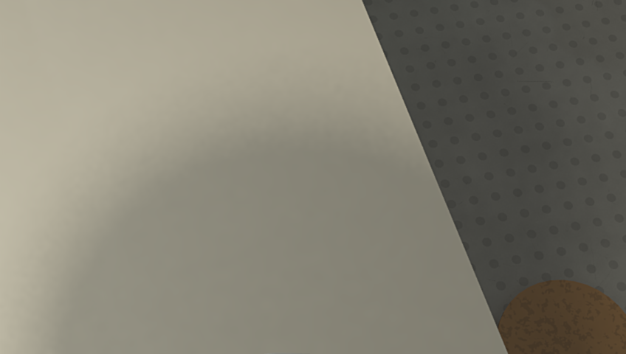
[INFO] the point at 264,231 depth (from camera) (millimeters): 248
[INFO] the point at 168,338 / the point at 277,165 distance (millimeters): 52
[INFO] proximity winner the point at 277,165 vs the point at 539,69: point at 277,165
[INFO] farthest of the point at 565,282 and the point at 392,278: point at 565,282
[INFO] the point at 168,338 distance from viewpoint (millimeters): 235
